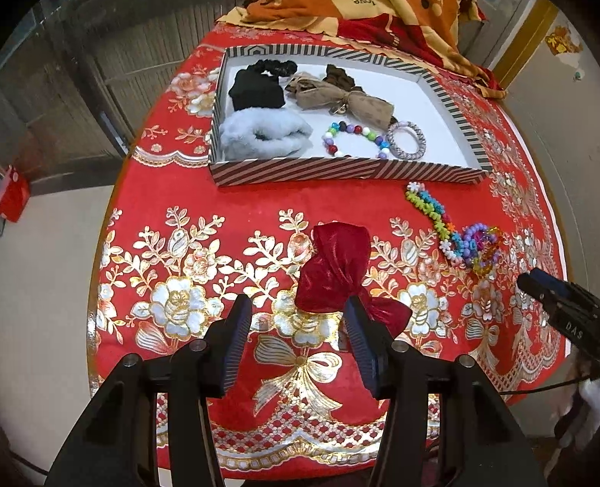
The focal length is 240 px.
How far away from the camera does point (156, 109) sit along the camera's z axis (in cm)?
20.9

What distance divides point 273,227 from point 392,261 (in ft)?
0.357

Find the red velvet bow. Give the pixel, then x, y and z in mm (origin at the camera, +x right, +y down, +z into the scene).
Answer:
[338,271], at (28, 20, 166)

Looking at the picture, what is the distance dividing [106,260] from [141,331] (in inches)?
2.74

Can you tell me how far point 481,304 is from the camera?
7.77 inches

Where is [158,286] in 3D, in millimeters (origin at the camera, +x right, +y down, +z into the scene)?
(-116, 35, 167)

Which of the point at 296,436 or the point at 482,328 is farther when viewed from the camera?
the point at 482,328

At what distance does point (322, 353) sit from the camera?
16.8 cm

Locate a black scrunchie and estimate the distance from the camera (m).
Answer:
(256, 90), 0.181 m

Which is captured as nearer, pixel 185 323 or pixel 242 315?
pixel 242 315

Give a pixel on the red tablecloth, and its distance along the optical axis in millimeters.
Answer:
(185, 225), 186 millimeters

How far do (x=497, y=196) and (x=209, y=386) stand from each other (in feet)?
1.298

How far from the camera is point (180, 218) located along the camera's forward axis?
0.188 m

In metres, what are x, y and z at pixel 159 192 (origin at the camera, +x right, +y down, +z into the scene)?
(-0.132, -0.048, 0.191)

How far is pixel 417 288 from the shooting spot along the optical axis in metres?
0.194

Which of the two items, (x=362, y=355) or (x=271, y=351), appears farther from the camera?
(x=271, y=351)

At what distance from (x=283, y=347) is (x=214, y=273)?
7.9cm

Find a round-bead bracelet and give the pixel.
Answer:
(354, 139)

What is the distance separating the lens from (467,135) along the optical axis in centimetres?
24.6

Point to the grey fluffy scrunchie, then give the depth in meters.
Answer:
[262, 135], 0.181 meters

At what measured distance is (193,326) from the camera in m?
0.162

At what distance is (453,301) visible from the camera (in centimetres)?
19.5

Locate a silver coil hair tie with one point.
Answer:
[406,140]
